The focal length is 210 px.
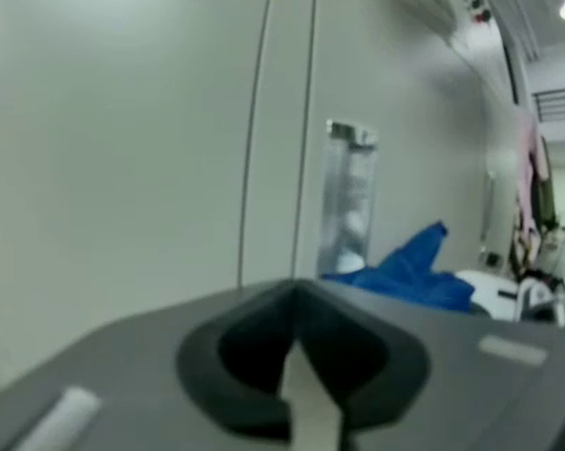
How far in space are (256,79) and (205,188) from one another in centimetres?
6.3

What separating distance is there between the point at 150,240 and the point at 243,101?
0.081 m

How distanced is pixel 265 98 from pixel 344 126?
0.170 feet

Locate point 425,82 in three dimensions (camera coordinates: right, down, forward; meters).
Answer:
(0.132, -0.124, 0.136)

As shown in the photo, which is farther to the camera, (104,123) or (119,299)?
(119,299)

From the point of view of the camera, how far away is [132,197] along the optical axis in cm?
8.4

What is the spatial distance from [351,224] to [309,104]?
0.259ft

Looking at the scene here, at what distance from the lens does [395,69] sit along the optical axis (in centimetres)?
12.0

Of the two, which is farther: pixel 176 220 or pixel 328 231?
pixel 328 231

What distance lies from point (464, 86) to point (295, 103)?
0.806ft

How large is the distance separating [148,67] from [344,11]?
0.446 feet

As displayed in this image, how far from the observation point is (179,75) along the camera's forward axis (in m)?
0.077

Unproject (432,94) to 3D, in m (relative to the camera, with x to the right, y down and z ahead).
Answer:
(0.142, -0.115, 0.142)

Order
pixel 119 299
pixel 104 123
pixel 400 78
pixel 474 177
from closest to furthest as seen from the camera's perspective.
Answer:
pixel 104 123 < pixel 119 299 < pixel 400 78 < pixel 474 177

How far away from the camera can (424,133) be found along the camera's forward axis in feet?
0.473

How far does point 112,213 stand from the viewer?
83 mm

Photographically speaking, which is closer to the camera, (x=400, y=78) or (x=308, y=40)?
(x=308, y=40)

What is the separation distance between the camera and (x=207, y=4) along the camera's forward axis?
70 millimetres

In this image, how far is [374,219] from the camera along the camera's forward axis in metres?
0.138

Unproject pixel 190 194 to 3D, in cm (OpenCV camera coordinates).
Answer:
(-4.3, -1.3, 9.4)

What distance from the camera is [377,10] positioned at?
0.103 meters

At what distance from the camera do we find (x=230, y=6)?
74 millimetres

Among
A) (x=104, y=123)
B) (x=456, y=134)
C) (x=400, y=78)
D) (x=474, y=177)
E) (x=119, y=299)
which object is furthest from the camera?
(x=474, y=177)
